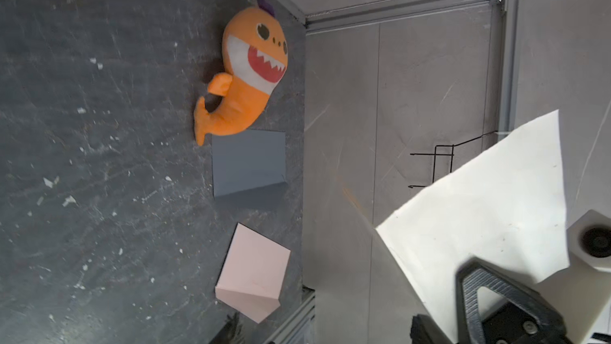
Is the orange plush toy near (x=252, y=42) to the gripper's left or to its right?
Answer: Left
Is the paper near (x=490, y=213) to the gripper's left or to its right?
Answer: Right
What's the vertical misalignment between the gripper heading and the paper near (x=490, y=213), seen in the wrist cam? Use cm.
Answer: 0.7 cm up
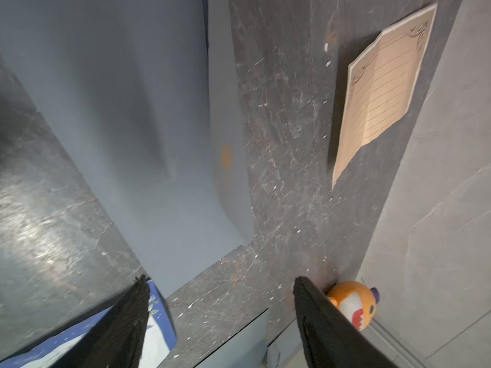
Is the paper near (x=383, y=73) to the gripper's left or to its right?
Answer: Right
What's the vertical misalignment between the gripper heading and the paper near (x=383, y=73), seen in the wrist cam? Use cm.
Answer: 8.0 cm up
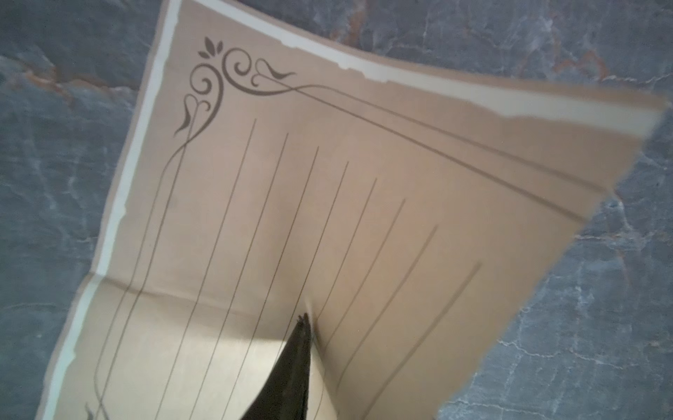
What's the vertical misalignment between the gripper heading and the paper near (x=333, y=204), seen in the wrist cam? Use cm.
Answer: 4.6 cm up
